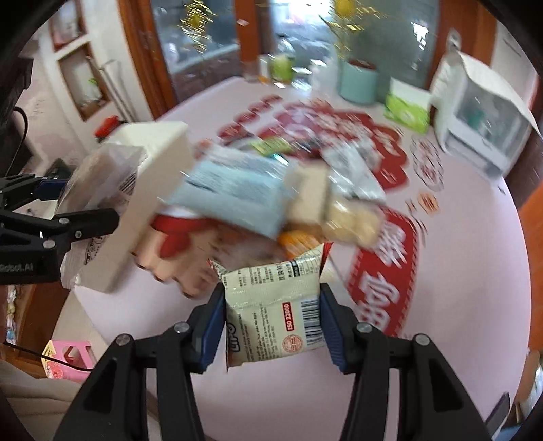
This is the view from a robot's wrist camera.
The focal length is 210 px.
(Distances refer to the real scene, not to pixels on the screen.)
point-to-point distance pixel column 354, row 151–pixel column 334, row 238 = 139 millimeters
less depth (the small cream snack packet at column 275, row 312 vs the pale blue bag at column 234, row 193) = The small cream snack packet
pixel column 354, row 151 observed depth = 282 millimeters
